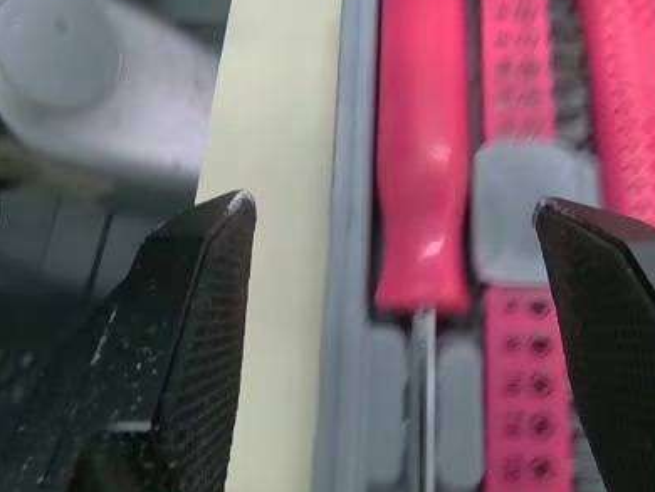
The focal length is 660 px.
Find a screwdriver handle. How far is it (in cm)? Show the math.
Position in the image: (417, 162)
Edge pixels: (377, 134), (471, 134)
Size in the image = 471 - 377 = 94 px
Actual size ≈ 2.2 cm
Distance = focal length * actual size / size in the image = 660 * 2.2 / 94 = 15.4 cm
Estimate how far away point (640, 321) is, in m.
0.068
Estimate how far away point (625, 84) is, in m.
0.155
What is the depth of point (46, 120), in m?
0.263
